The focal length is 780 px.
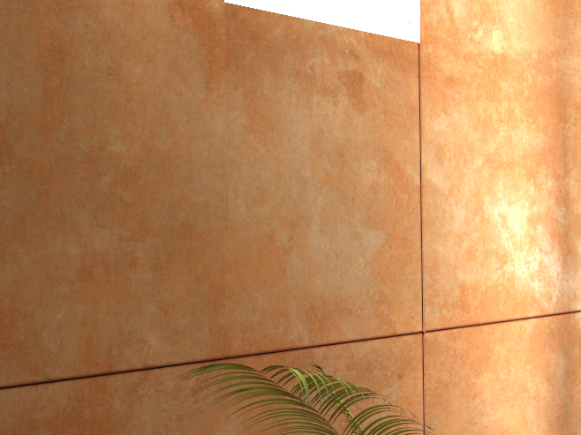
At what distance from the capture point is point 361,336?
1.82 meters

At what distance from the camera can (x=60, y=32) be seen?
1.35 meters

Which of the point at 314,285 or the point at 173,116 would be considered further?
the point at 314,285

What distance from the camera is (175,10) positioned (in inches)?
59.3

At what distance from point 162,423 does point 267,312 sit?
325mm

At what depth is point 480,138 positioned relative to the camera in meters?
2.13

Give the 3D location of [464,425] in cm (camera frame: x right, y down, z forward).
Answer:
(45, 54, 206)

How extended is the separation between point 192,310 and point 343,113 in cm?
59

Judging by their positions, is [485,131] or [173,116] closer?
[173,116]

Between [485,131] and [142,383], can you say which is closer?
[142,383]

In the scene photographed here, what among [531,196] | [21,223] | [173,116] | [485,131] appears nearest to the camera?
[21,223]

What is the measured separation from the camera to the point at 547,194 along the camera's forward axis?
234 centimetres

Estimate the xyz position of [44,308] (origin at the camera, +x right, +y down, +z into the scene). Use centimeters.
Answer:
(-42, 15, 131)

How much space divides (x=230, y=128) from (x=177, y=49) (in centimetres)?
19

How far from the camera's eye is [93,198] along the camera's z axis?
1376 mm

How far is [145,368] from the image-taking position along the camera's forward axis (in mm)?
1434

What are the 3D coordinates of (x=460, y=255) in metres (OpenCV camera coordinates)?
(0.44, 0.10, 2.06)

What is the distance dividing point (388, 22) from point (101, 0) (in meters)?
0.89

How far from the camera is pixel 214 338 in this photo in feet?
5.05

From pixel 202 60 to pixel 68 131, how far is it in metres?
0.33

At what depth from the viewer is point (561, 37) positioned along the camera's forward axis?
2405mm

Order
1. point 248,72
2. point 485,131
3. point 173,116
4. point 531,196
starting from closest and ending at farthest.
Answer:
point 173,116
point 248,72
point 485,131
point 531,196

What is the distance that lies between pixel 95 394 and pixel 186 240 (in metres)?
0.34
